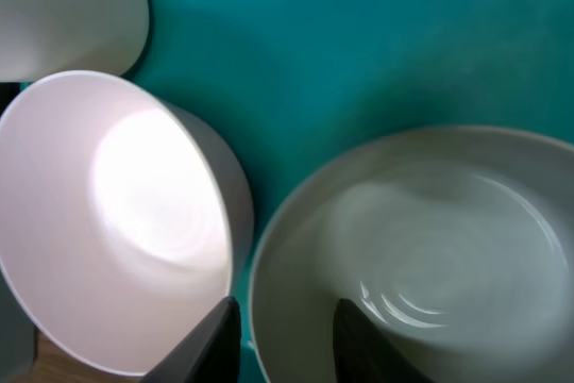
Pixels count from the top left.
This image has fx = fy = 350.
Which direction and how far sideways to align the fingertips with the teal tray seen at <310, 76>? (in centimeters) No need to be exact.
right 1 centimeter
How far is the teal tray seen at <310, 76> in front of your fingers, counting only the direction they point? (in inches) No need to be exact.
3 inches
